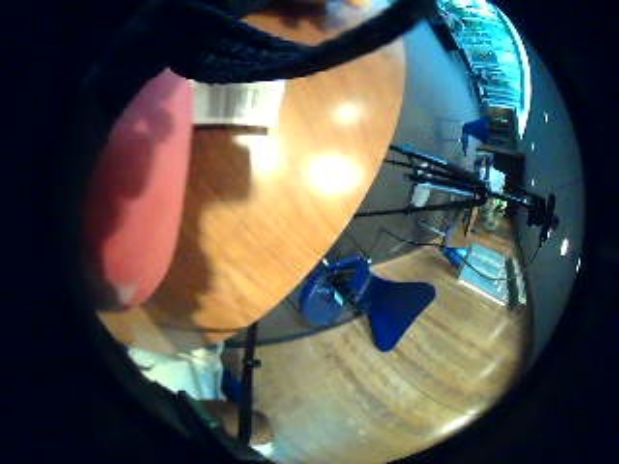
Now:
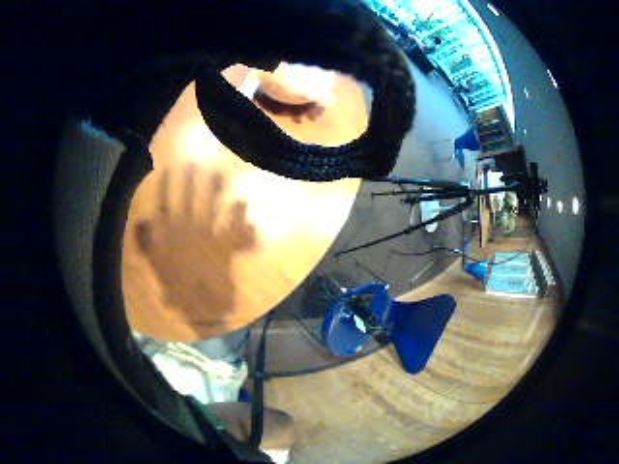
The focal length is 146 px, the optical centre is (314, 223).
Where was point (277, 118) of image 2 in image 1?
[259, 20]
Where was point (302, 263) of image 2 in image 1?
[280, 276]
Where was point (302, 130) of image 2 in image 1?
[303, 38]
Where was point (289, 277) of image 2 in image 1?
[258, 297]
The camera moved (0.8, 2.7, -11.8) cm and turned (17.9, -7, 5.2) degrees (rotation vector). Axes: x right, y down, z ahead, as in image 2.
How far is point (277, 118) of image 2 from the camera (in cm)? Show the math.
Match in image 1: (259, 20)
Lens distortion: too large to triangulate
Depth ≈ 21.9 cm
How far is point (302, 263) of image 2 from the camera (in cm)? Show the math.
Match in image 1: (280, 276)
Lens distortion: small
Corrected for the turn = (280, 276) rotated by (-17.9, 7, -5.2) degrees = (302, 337)
Parallax in y = 337 - 263 = 74 px
Pixels from centre = 337 - 223 = 114 px
Depth = (focal length * move down - pixels from centre * move ahead) / parallax = (146 * 2.7 - 114 * (-11.8)) / 74 = (394.2 - (-1345.2)) / 74 = 1739.4 / 74 = 23.5 cm
